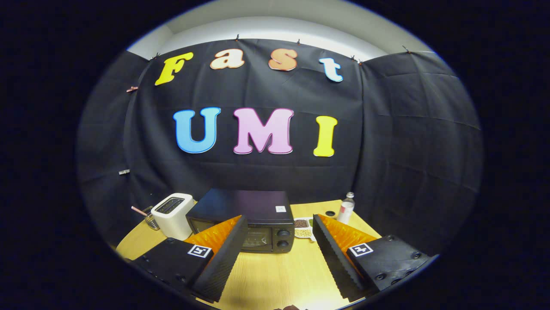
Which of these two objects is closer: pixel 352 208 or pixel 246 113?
pixel 352 208

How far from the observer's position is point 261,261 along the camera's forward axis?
0.359m

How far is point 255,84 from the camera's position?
74.1cm

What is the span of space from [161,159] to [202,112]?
1.450 feet

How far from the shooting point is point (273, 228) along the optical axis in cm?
33.6

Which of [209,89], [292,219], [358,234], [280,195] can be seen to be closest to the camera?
[358,234]

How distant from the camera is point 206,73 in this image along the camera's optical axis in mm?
658

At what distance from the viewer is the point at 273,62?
731 mm

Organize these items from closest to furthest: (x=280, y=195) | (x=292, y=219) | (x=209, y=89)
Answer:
(x=292, y=219) < (x=280, y=195) < (x=209, y=89)

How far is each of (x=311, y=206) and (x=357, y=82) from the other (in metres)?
1.130

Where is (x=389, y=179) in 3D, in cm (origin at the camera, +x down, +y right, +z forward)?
(15.1, 77.7, 76.5)

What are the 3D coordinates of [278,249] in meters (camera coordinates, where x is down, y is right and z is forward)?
(0.321, -0.001, 0.364)

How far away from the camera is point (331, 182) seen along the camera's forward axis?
0.957 m

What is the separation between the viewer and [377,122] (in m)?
0.824

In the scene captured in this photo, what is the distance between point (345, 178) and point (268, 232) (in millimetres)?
832

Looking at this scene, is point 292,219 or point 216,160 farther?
point 216,160

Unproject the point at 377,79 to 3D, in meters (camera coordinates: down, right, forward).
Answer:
(-0.738, 0.782, 0.727)

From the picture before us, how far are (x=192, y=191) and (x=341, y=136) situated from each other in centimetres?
110.3

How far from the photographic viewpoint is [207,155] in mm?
766

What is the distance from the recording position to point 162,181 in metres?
0.708

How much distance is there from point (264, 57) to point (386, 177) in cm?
127.9

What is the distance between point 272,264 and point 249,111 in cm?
84.9
